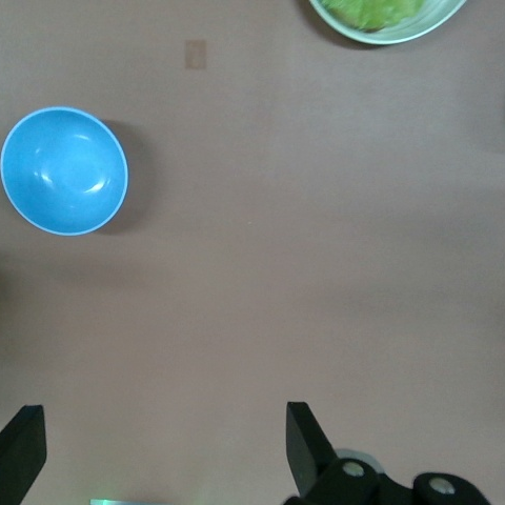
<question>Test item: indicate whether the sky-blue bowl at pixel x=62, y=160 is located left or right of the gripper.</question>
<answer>Left.</answer>
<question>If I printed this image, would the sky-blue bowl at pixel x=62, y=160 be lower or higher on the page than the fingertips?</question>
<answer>Higher.</answer>
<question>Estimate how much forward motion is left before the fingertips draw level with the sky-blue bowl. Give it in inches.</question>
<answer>12.6 inches.</answer>
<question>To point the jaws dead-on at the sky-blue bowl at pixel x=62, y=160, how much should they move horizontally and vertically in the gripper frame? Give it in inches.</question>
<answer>5.6 inches left / 5.8 inches up.</answer>
